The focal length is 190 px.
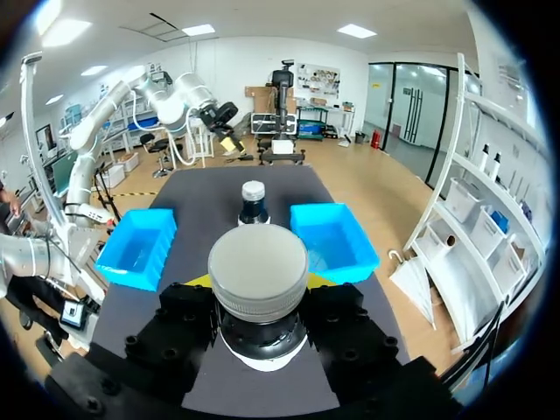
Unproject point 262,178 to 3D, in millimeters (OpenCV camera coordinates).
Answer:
(-29, -108, 769)

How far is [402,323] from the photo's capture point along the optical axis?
0.836 metres

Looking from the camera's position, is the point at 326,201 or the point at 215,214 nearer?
the point at 215,214

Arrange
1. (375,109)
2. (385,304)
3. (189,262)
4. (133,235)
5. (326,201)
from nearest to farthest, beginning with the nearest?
(385,304) → (189,262) → (133,235) → (326,201) → (375,109)

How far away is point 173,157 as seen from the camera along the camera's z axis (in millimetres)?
2239

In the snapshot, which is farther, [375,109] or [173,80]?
[375,109]

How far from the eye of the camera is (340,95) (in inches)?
153.17

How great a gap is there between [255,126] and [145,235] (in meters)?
3.551

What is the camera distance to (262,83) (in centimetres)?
360.8

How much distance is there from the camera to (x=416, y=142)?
8.649 ft

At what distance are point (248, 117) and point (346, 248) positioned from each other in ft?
13.361

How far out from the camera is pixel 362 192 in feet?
7.193

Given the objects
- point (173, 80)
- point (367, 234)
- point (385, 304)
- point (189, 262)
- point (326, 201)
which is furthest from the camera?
point (173, 80)

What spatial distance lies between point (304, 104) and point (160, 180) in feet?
11.309

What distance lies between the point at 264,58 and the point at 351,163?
119.57 inches

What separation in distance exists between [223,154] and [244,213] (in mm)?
2954

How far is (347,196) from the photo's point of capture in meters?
2.122

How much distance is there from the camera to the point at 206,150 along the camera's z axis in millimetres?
2996

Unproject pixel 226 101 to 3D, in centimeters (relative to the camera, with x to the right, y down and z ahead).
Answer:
(-102.0, -242.9, 375.9)

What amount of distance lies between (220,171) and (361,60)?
16.521ft

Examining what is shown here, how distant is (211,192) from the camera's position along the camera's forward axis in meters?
0.667

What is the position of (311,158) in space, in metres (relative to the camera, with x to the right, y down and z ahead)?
(0.689, -0.773, 2.989)

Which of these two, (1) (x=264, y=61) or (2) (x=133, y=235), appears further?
(1) (x=264, y=61)
